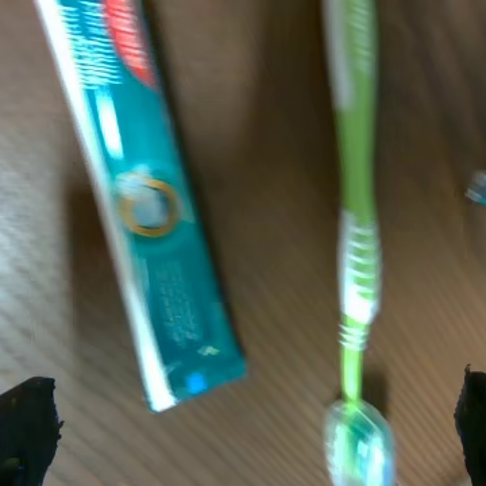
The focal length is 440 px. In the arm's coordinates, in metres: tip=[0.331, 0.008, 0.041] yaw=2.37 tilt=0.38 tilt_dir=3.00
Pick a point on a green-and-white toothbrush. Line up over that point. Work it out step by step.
Green-and-white toothbrush: pixel (361, 447)
Where the gripper would land: (205, 324)
Error right in the image ≈ 0.052 m
Error up in the image ≈ -0.050 m
Image right, in the arm's axes = (cos(yaw), sin(yaw)) = (cos(2.37), sin(2.37)) = (-0.717, 0.697)
Image up, in the arm's axes = (-sin(yaw), cos(yaw)) = (-0.697, -0.717)
Move = error right · image right + error up · image up = 0.052 · (-0.717, 0.697) + (-0.050) · (-0.697, -0.717) = (-0.002, 0.072) m
Target = tip + move = (0.331, 0.008) + (-0.002, 0.072) = (0.329, 0.080) m
Distance to move = √((-0.002)² + 0.072²) = 0.072 m
Already lined up (within 0.02 m)? 0.072 ≥ 0.02, so no
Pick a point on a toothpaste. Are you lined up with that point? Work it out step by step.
Toothpaste: pixel (186, 350)
Where the gripper would land: (205, 324)
Error right in the image ≈ -0.006 m
Error up in the image ≈ -0.008 m
Image right, in the arm's axes = (cos(yaw), sin(yaw)) = (cos(2.37), sin(2.37)) = (-0.717, 0.697)
Image up, in the arm's axes = (-sin(yaw), cos(yaw)) = (-0.697, -0.717)
Move = error right · image right + error up · image up = -0.006 · (-0.717, 0.697) + (-0.008) · (-0.697, -0.717) = (0.010, 0.002) m
Target = tip + move = (0.331, 0.008) + (0.010, 0.002) = (0.341, 0.010) m
Distance to move = √(0.010² + 0.002²) = 0.010 m
Lined up (within 0.02 m)? 0.010 < 0.02, so yes
